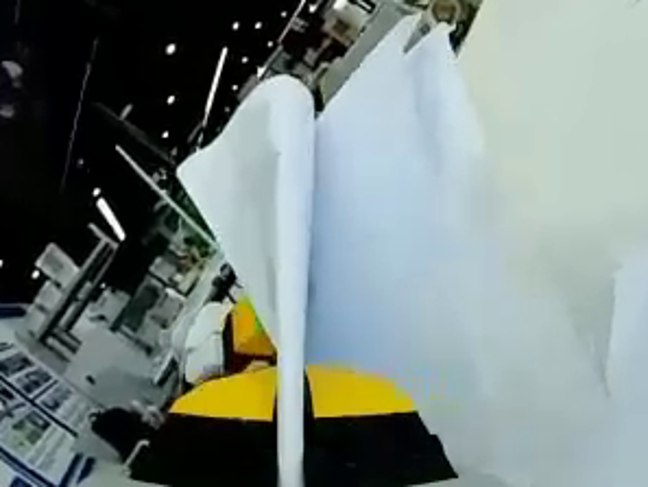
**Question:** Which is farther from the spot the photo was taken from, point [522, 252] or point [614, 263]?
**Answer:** point [522, 252]

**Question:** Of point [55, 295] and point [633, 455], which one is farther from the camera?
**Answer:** point [55, 295]

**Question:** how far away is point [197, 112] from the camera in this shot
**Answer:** 5438 millimetres

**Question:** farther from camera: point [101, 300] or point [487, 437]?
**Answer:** point [101, 300]

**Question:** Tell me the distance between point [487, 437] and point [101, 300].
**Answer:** 5172 millimetres

